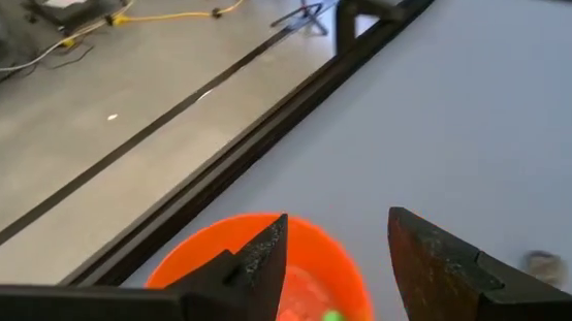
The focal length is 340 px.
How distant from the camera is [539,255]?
181mm

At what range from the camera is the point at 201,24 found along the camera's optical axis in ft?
7.39

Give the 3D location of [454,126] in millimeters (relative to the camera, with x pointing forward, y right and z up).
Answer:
(266, 138, 28)

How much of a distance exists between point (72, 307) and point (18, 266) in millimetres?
1550

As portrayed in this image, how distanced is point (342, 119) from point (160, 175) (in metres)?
1.25

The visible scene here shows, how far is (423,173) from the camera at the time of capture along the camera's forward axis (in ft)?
0.79

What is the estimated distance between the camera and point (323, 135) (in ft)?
0.93

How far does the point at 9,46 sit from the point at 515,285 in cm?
315.9

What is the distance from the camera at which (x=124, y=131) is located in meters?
1.64

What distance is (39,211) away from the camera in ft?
4.53

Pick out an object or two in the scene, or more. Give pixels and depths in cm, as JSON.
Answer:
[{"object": "orange bowl", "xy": [317, 286], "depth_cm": 19.5}]

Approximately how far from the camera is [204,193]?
0.26 metres

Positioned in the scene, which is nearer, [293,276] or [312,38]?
[293,276]

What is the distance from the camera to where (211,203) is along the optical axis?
257 millimetres

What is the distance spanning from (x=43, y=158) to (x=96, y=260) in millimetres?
1709

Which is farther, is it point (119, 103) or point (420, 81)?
point (119, 103)

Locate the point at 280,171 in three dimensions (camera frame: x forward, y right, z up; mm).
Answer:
(265, -4, -9)

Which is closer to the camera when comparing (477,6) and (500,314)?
(500,314)
